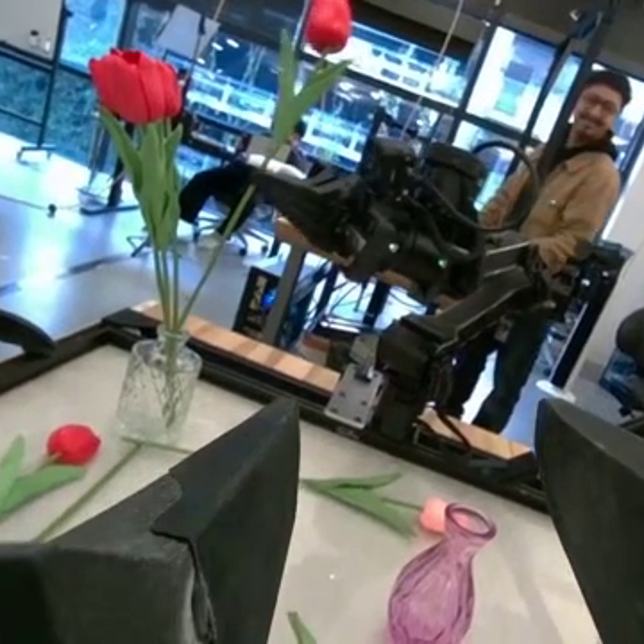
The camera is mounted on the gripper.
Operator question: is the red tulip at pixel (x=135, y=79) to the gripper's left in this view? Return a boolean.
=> true
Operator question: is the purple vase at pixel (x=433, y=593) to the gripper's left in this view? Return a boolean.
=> false
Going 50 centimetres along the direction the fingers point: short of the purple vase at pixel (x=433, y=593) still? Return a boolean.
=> false
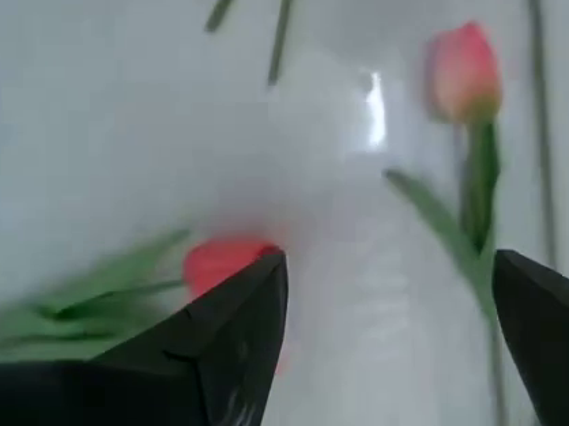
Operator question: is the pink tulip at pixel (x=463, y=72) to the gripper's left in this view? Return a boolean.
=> false
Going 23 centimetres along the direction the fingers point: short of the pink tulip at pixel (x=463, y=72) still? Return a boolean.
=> false
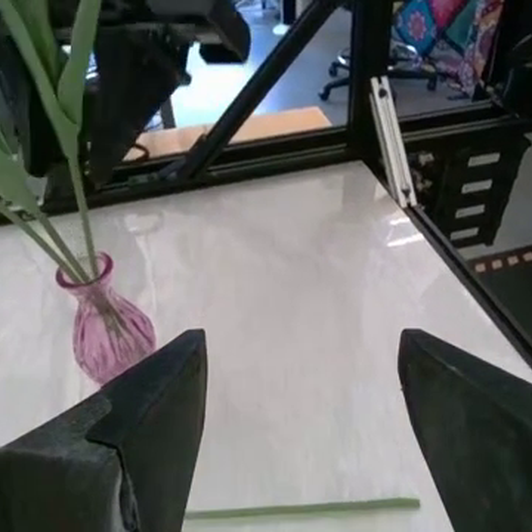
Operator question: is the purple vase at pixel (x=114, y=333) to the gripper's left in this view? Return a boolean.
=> true
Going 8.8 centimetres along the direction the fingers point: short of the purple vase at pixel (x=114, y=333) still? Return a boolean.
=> true
